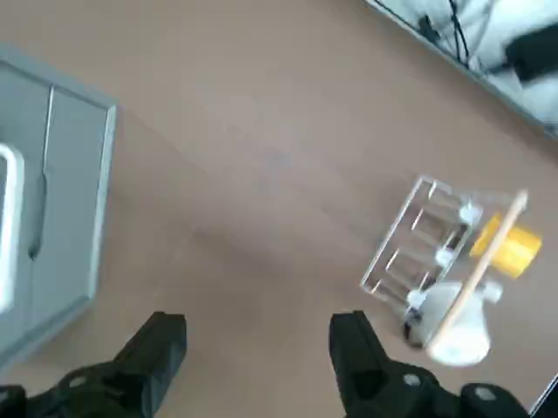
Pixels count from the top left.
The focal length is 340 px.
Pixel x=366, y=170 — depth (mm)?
597 mm
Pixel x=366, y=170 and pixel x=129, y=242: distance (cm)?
43.4 cm
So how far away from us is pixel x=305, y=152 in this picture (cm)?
58.6 cm
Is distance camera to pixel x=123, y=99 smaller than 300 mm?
no
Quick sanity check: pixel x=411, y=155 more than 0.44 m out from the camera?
yes
